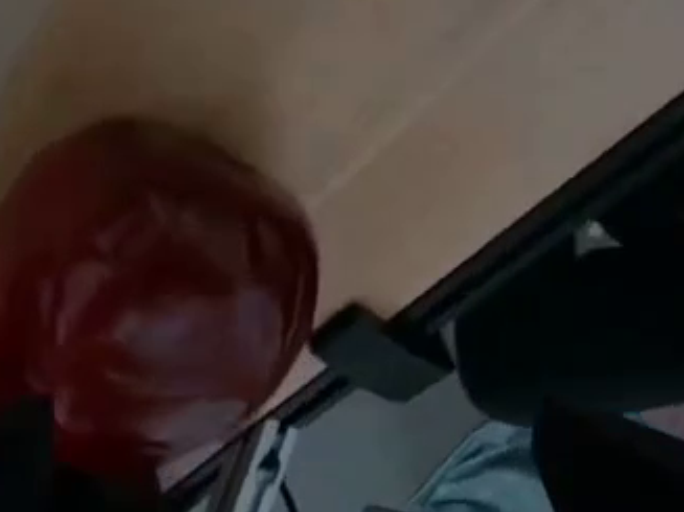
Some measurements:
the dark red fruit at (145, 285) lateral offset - Left by 29 millimetres.
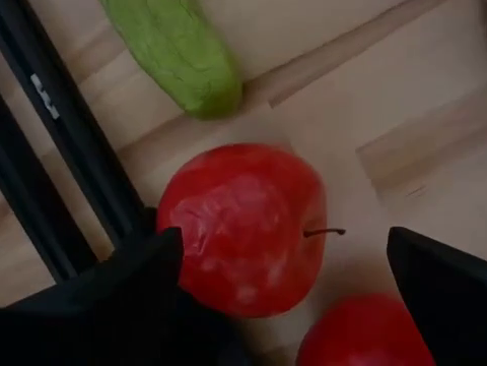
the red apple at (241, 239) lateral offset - Left by 17 millimetres.
